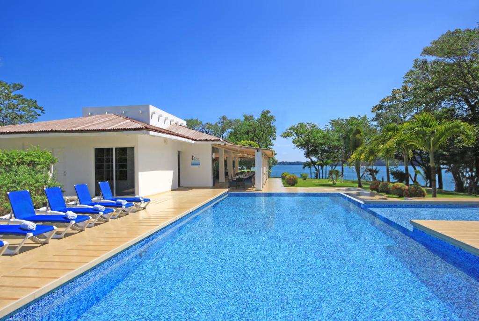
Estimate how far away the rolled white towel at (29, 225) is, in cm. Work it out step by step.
Edge pixels: (20, 223), (36, 227)
Real span ~ 27.4 cm
Span in the image = sqrt((36 - 20)**2 + (227 - 223)**2) = 16 px
Focal length ~ 290 px
Distance from the camera = focal length * real span / span in the image = 290 * 27.4 / 16 = 496.6 cm
